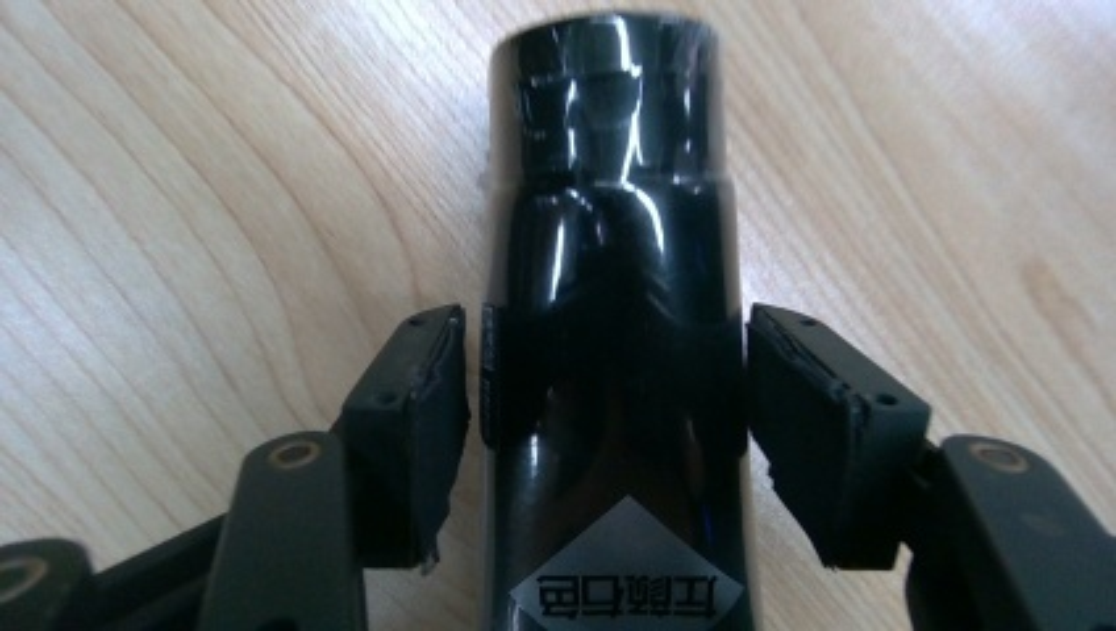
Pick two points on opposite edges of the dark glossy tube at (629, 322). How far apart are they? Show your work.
True size ≈ 3.5 cm
Edge pixels: (485, 322), (738, 322)
Size in the image = 738 - 485 = 253 px
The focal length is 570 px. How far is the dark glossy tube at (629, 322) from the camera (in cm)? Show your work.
Depth = focal length * true size / size in the image = 570 * 3.5 / 253 = 7.9 cm
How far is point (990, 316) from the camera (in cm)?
12.3
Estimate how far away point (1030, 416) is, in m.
0.124
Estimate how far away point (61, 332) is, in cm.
10.9
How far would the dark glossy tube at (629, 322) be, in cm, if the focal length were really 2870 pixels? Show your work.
Depth = focal length * true size / size in the image = 2870 * 3.5 / 253 = 39.7 cm
